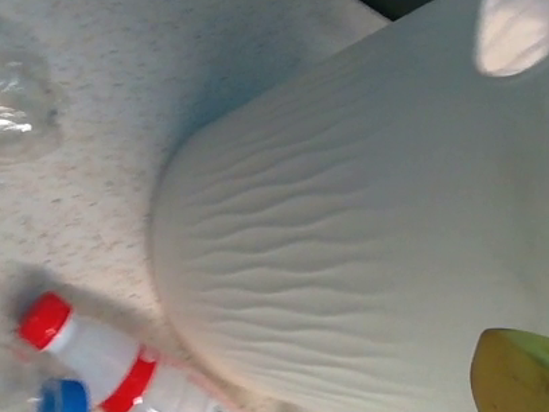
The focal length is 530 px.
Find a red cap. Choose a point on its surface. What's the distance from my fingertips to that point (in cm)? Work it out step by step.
Where the fingertips would meet: at (219, 354), depth ≈ 9.3 cm
Red cap: at (43, 321), depth ≈ 28.9 cm
Forward = object depth - fingertip depth = 28.9 - 9.3 = 19.6 cm
Right of the fingertips ≈ -9.5 cm
Down from the fingertips ≈ 5.4 cm
Total distance = √(forward² + right² + down²) = √(19.6² + (-9.5)² + 5.4²) = 22.4 cm
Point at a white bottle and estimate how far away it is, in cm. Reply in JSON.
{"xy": [160, 401], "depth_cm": 29.7}
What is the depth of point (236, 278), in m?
0.28
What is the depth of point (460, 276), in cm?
17.7
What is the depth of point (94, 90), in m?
0.37
